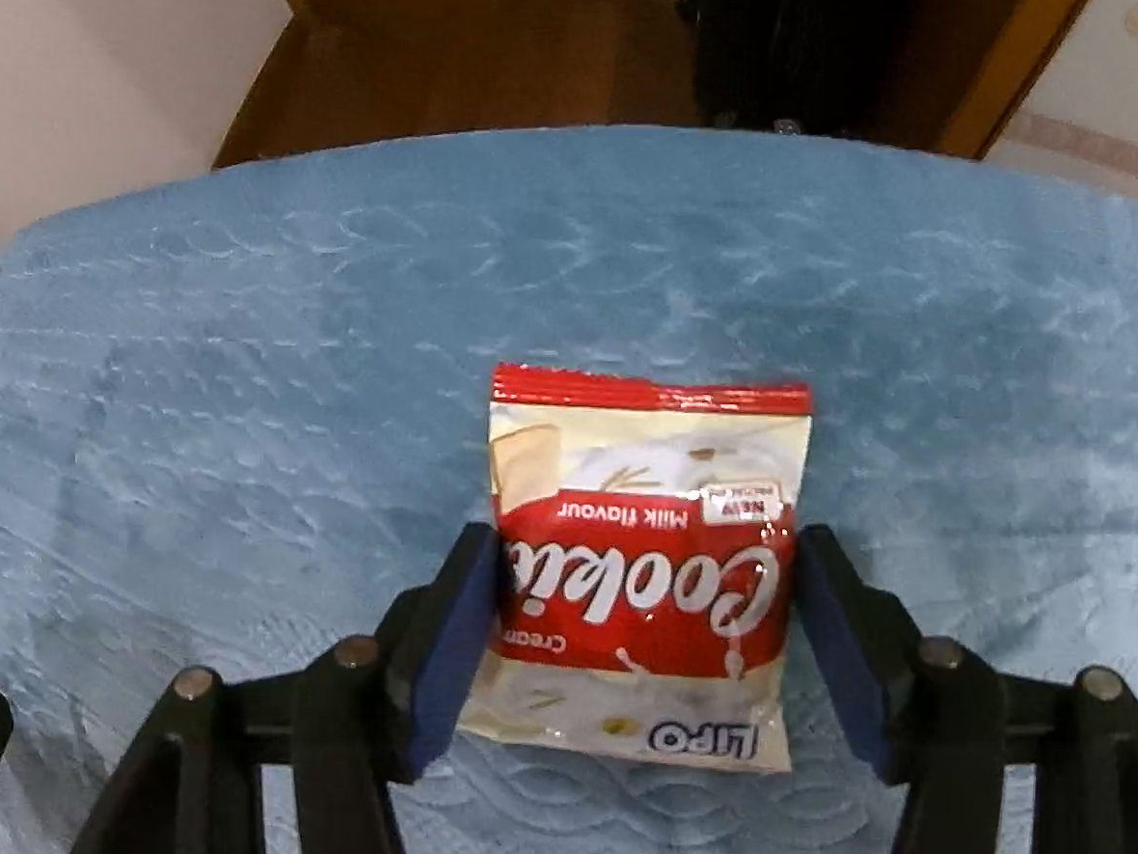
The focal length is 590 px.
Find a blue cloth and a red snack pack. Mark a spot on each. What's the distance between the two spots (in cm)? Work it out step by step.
Blue cloth: pixel (212, 425), depth ~ 12.9 cm
Red snack pack: pixel (641, 503), depth ~ 11.3 cm
Offset in the image plane ~ 11.7 cm
Depth offset = 12.9 - 11.3 = 1.6 cm
Distance = sqrt(offset in the image plane**2 + depth offset**2) = sqrt(11.7**2 + 1.6**2) = 11.8 cm
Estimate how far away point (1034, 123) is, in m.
0.54
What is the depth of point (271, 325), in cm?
13.6
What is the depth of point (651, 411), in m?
0.12
